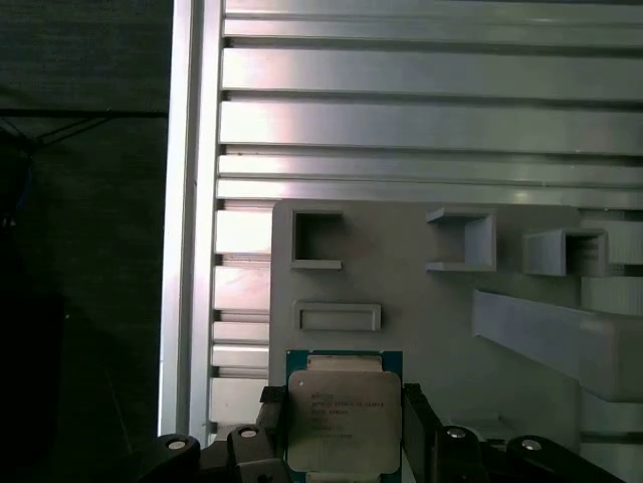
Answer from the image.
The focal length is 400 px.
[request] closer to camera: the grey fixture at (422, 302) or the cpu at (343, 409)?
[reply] the cpu
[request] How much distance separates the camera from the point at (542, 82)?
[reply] around 11.4 inches
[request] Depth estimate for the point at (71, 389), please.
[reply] around 44.1 inches
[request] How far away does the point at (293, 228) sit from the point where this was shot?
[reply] around 9.5 inches
